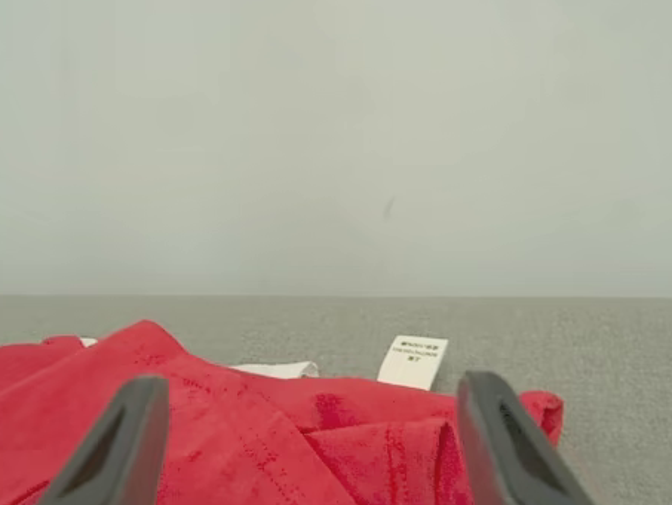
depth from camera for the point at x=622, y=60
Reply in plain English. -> The point at x=622, y=60 sits about 0.531 m away.
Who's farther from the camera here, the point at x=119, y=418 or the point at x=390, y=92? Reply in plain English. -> The farther one is the point at x=390, y=92.
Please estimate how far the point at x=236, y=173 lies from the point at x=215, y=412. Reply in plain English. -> Best guess: 0.396 m.
